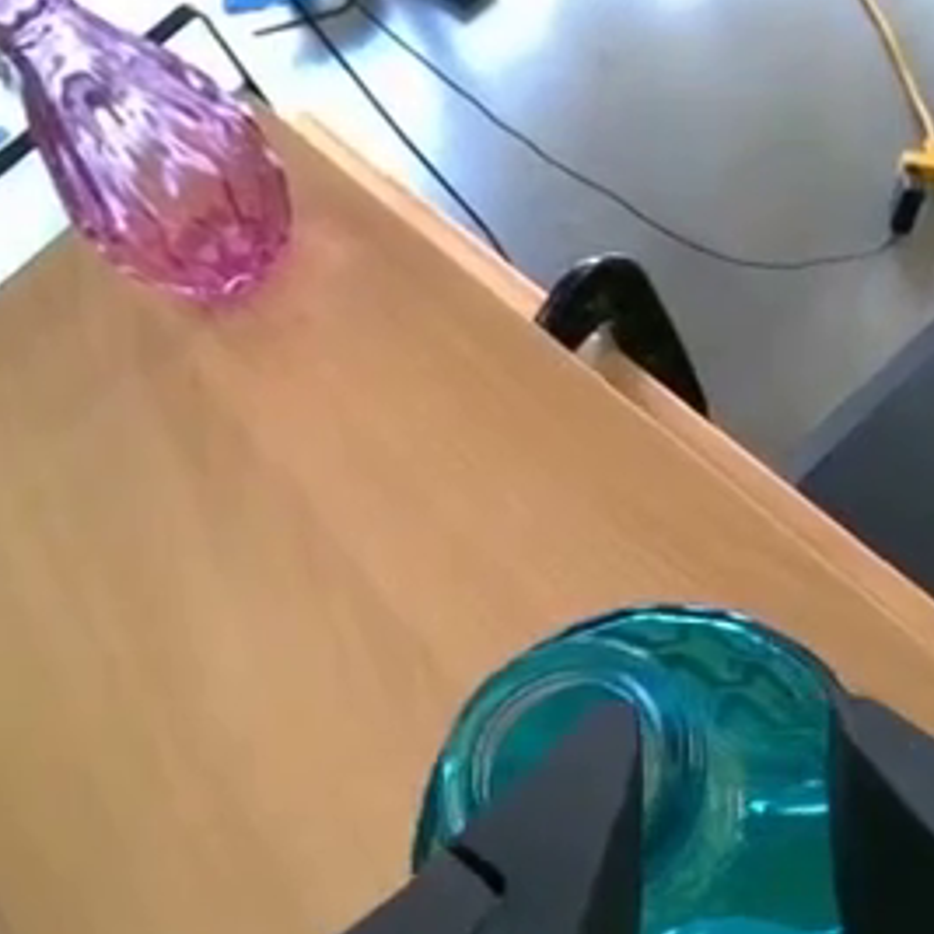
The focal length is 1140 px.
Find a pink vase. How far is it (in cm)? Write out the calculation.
Pixel: (166, 169)
Endpoints: (42, 158), (153, 47)
Apparent span = √((153 − 42)² + (158 − 47)²) = 157 px
True span ≈ 4.3 cm
Distance = focal length × true span ÷ apparent span = 1140 × 4.3 ÷ 157 = 31.2 cm
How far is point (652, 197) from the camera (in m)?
1.754
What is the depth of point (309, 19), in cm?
232.2
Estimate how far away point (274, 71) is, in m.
2.276
